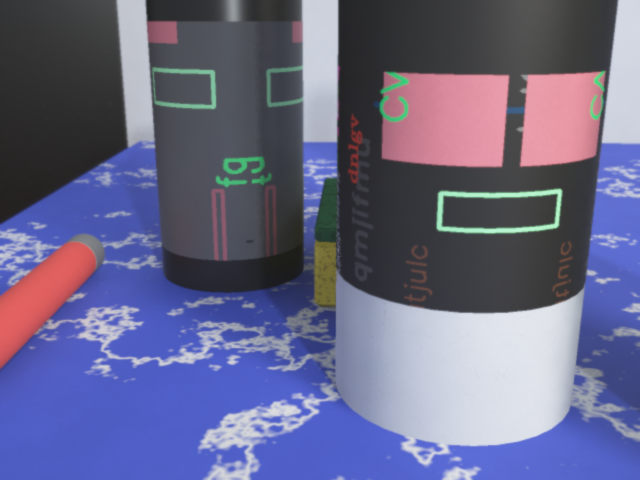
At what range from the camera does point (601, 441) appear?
7.96 inches

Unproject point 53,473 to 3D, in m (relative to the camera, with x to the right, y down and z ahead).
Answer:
(-0.070, 0.061, 0.188)

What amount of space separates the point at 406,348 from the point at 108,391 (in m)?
0.099

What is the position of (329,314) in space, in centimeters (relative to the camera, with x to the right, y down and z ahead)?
(0.4, 3.0, 29.0)

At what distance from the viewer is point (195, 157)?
29.7cm

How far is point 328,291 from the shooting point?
293mm

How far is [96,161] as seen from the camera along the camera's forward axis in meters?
3.172

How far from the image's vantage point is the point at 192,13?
0.919 feet

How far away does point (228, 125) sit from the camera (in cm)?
29.2

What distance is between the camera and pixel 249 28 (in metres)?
0.283

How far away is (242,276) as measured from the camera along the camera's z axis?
1.023 ft

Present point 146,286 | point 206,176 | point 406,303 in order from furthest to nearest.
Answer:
point 146,286 > point 206,176 > point 406,303

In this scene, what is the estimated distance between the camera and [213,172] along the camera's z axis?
0.298 m

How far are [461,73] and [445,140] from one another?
0.054 feet

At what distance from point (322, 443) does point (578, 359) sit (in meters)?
0.104

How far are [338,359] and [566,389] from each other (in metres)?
0.069

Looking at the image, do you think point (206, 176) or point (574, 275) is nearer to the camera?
point (574, 275)

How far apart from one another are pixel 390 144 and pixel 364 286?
42mm

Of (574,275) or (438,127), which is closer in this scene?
(438,127)

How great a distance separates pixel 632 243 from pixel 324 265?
0.626 ft

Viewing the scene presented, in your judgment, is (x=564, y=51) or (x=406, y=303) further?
(x=406, y=303)

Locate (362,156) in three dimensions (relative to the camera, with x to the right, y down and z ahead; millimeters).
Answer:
(12, -23, 193)

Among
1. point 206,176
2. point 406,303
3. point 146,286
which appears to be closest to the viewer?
point 406,303
